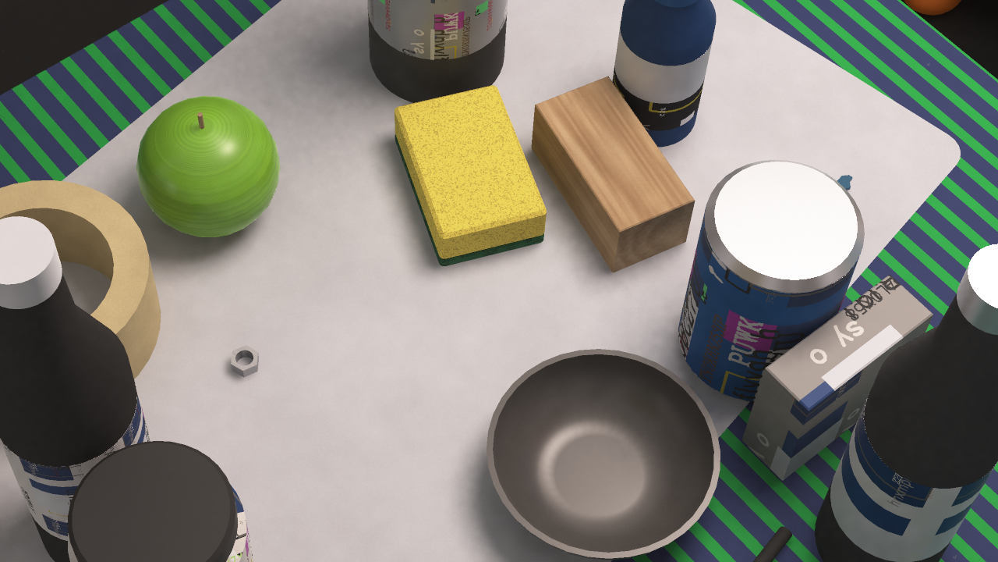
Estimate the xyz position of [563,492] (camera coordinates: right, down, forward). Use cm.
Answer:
(3.1, 10.2, 87.3)

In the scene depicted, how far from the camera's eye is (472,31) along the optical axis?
95.7 centimetres

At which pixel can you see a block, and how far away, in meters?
(611, 174), 0.933 meters

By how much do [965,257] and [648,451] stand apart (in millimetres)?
212

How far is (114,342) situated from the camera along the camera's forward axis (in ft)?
2.44

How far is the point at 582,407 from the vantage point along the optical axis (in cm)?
89.5

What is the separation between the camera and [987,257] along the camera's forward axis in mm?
681

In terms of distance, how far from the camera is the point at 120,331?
0.86 metres

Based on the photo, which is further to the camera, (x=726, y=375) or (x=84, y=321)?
(x=726, y=375)

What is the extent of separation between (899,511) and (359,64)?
40.7cm

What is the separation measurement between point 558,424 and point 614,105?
0.18m

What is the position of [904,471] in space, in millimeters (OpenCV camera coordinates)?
(169, 79, 756)

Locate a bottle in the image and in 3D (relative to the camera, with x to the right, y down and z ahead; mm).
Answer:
(56, 382), at (-173, 40, 712)

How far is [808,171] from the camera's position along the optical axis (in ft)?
2.79

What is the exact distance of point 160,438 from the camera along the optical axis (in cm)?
88.6

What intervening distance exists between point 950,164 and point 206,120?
1.322 ft

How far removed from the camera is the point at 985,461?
0.74m

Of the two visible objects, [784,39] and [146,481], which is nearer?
[146,481]

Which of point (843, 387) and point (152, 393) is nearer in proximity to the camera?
point (843, 387)
